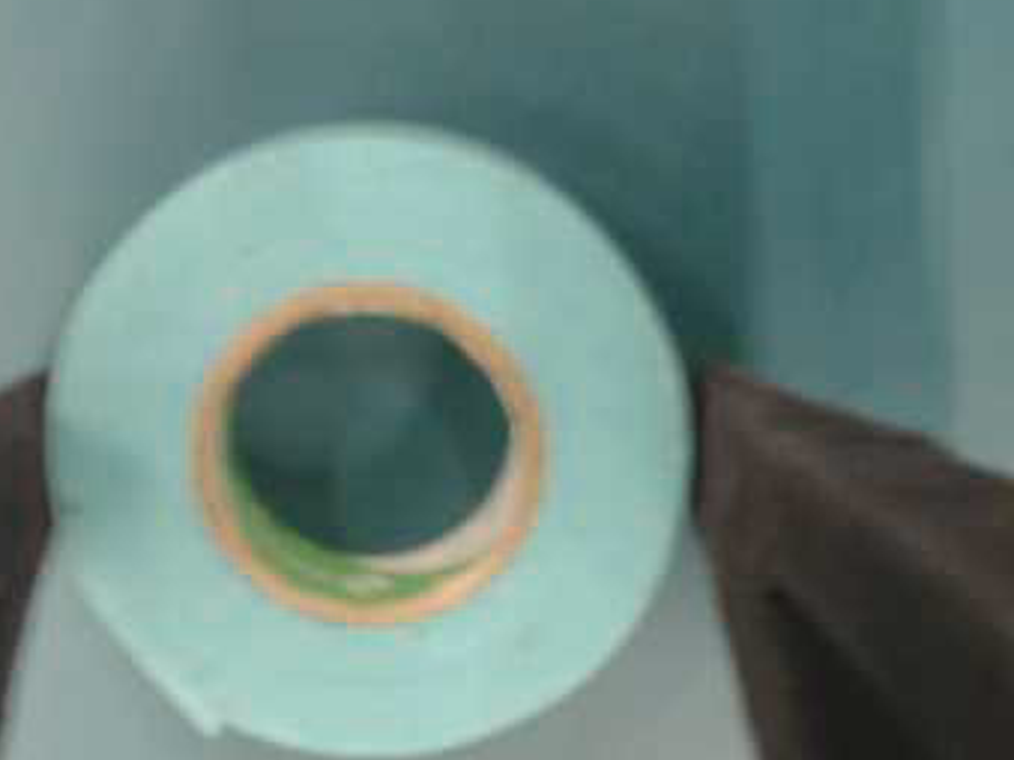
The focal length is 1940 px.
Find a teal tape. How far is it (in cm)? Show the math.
Pixel: (342, 207)
Edge pixels: (52, 441), (689, 441)
Size in pixels = 689 - 52 = 637 px
Physical size ≈ 5.2 cm
Distance = focal length * physical size / size in pixels = 1940 * 5.2 / 637 = 15.8 cm
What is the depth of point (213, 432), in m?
0.159
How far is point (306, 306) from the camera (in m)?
0.157
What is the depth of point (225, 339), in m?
0.157
